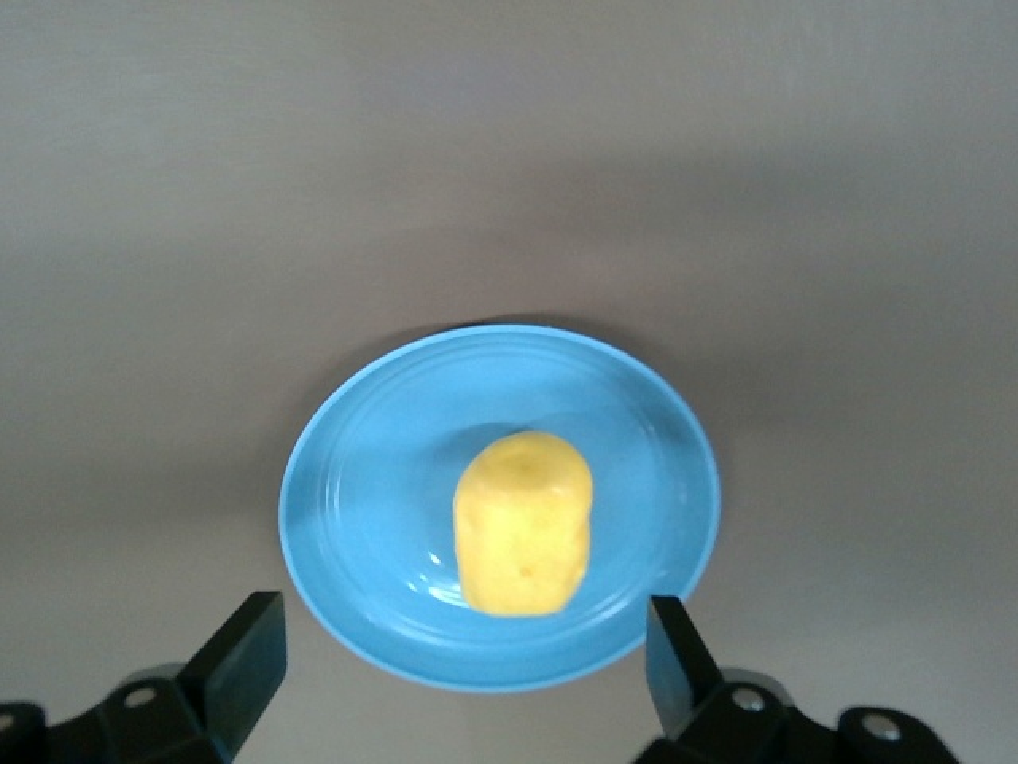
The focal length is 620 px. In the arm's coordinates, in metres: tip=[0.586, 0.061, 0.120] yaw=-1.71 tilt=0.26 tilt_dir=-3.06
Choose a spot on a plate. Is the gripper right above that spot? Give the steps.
Plate: at (379, 457)
Spot straight below the gripper: (469, 416)
Offset right in the picture ≈ -0.042 m
Offset up in the picture ≈ -0.018 m
Picture right, in the arm's axes = (cos(yaw), sin(yaw)) = (cos(-1.71), sin(-1.71)) = (-0.139, -0.990)
Picture up, in the arm's axes = (-sin(yaw), cos(yaw)) = (0.990, -0.139)
Move = offset right · picture right + offset up · picture up = -0.042 · (-0.139, -0.990) + (-0.018) · (0.990, -0.139) = (-0.012, 0.044) m
Goal = tip + move = (0.586, 0.061) + (-0.012, 0.044) = (0.574, 0.105) m
Distance to move = √((-0.012)² + 0.044²) = 0.046 m
Lined up (within 0.02 m)? 0.046 ≥ 0.02, so no
